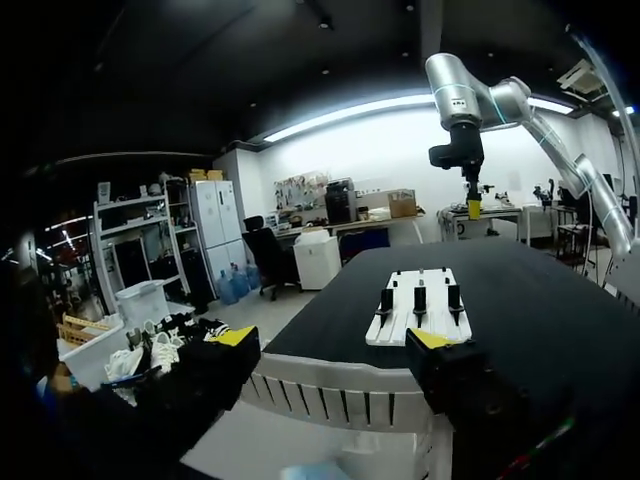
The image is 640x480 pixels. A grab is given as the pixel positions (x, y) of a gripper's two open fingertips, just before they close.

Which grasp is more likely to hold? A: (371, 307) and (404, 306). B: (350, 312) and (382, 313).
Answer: A

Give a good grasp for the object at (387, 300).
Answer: [[370, 309], [402, 311]]

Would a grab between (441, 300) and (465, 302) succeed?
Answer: Yes

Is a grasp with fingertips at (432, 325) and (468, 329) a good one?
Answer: No

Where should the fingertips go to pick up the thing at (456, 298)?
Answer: [[438, 307], [469, 305]]

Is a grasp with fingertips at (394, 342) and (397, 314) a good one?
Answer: No

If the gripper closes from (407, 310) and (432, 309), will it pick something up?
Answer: Yes

